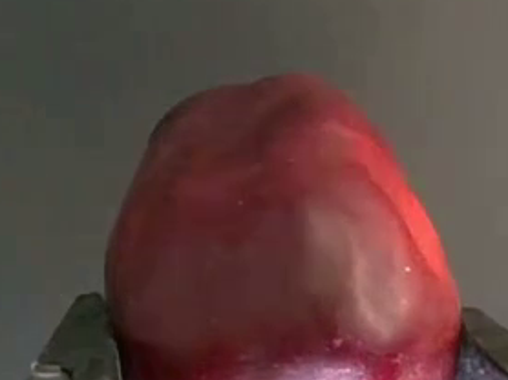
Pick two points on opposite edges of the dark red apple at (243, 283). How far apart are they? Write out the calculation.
Physical size ~ 5.3 cm
Endpoints: (114, 324), (431, 225)
Size in pixels = sqrt((431 - 114)**2 + (324 - 225)**2) = 332 px
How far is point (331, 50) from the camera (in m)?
0.192
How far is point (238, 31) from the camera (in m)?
0.193
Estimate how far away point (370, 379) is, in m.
0.086
